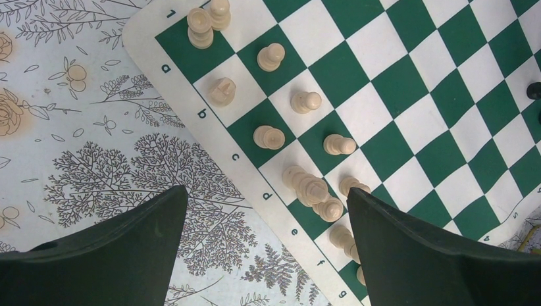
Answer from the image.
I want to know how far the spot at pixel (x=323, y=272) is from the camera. around 0.228m
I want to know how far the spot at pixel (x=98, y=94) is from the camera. around 0.181m
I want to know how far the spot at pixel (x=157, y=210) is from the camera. around 0.110m
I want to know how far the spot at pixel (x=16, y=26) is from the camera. around 0.168m
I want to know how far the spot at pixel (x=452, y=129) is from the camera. around 0.240m
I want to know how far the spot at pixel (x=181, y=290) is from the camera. around 0.206m
